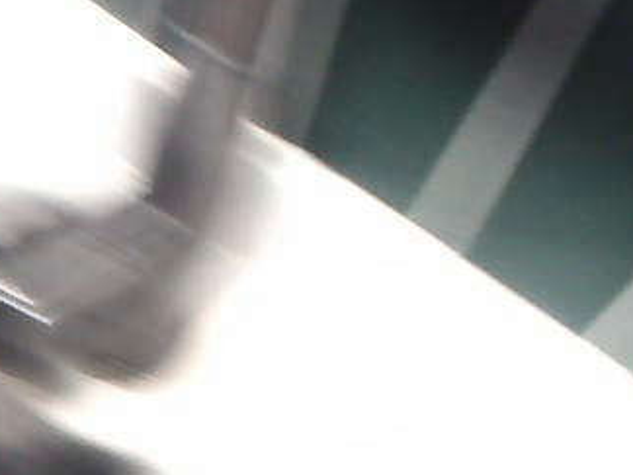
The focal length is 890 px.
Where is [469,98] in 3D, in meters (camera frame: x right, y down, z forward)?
(0.050, -0.045, 0.290)

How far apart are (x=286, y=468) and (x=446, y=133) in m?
0.131

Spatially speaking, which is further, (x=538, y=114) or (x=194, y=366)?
(x=194, y=366)

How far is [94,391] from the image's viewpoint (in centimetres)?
31.7

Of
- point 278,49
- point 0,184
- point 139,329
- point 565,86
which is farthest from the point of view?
point 0,184

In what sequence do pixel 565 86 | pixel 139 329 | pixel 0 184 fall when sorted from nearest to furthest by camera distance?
pixel 565 86
pixel 139 329
pixel 0 184

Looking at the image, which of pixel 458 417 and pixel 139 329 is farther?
pixel 458 417

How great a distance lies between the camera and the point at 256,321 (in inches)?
14.19

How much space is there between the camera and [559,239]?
29.6 cm

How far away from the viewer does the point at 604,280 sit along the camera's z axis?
0.961ft

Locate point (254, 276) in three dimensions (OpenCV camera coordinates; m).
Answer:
(-0.026, 0.016, 0.371)

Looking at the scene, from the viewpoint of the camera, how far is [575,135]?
0.901 ft

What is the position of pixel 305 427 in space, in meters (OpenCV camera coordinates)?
(-0.004, 0.072, 0.332)

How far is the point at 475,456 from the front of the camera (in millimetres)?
341

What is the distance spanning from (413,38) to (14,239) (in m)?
0.139

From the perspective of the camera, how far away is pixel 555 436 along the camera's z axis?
0.323 metres

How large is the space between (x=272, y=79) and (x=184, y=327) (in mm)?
98

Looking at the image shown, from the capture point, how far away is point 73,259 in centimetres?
23.8

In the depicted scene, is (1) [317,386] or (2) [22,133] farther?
(2) [22,133]

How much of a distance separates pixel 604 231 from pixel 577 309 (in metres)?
0.034

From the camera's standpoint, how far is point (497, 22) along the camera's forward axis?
0.273 metres

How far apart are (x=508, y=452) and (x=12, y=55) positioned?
265mm
